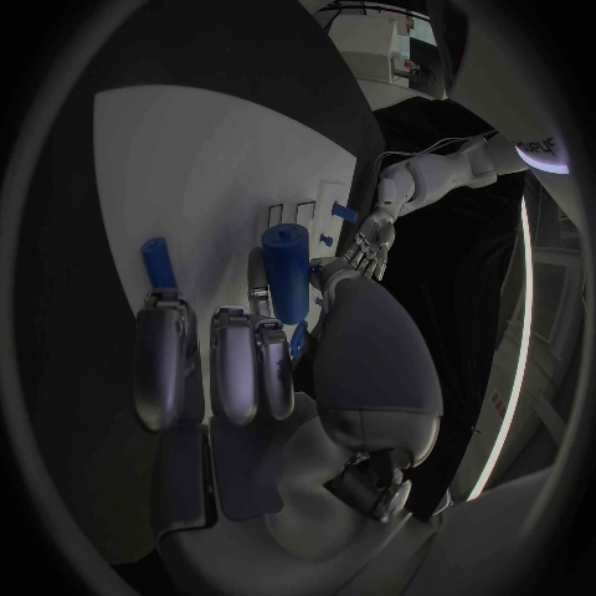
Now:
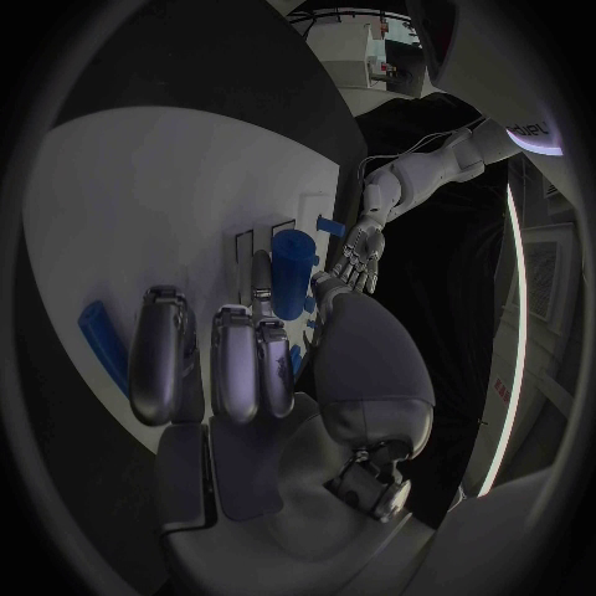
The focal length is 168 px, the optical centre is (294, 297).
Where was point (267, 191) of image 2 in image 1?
[294, 174]
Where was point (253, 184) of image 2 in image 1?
[284, 166]
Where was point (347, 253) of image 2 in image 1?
[358, 241]
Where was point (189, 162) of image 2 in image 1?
[237, 140]
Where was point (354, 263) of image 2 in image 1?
[365, 251]
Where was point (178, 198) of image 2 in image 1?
[227, 168]
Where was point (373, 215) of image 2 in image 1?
[386, 207]
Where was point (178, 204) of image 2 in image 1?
[226, 173]
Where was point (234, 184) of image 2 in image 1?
[269, 164]
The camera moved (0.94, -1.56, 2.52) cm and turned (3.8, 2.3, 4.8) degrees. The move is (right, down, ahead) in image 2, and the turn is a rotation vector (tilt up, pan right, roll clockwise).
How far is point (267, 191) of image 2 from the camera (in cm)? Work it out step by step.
Match in image 1: (294, 174)
Lens distortion: too large to triangulate
Depth ≈ 14.0 cm
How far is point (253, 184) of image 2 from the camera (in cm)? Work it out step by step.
Match in image 1: (284, 166)
Lens distortion: too large to triangulate
Depth ≈ 12.3 cm
